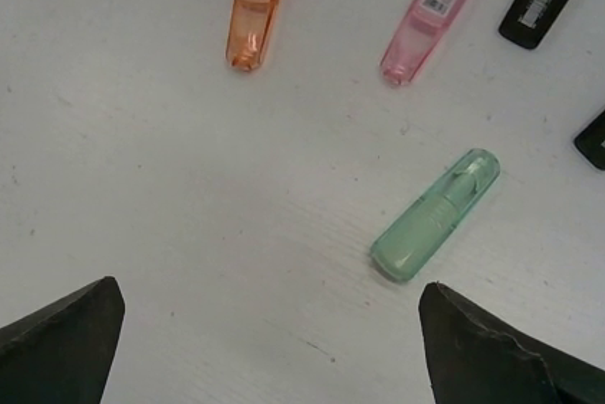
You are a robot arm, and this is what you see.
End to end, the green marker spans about 9 centimetres.
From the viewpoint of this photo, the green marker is 29 centimetres away.
